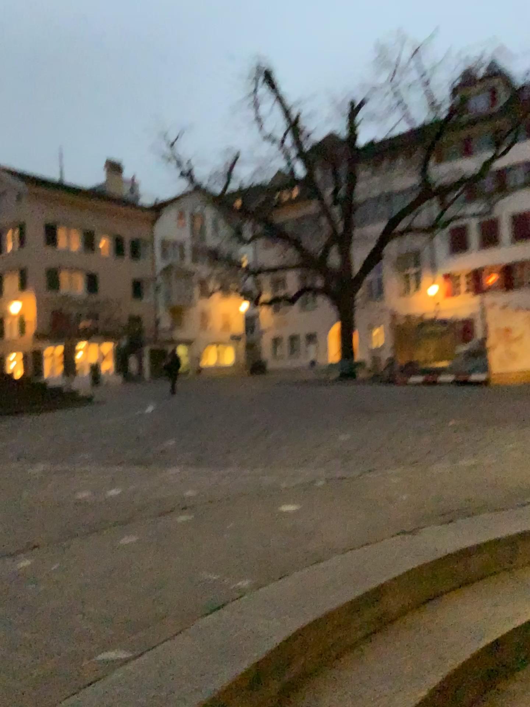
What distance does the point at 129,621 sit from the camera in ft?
6.09

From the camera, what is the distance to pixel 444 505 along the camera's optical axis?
319 cm

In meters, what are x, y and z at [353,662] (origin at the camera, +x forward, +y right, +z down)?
(1.79, 0.27, 0.96)

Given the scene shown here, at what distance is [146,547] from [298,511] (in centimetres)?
97

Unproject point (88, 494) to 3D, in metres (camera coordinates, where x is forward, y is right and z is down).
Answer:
(4.09, -1.22, 1.03)

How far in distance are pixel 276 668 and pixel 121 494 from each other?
2715 mm

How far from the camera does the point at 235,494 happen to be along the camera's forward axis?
13.2 feet

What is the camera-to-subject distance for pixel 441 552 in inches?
96.7

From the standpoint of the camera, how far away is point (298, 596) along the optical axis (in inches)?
79.4

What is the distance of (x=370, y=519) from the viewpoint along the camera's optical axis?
3018mm

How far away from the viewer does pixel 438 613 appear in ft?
7.18

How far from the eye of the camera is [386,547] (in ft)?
8.27

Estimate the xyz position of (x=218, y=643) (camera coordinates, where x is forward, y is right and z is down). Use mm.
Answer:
(1661, -129, 838)

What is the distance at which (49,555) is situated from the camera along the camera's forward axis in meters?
2.78

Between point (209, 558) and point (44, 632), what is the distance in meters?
0.82
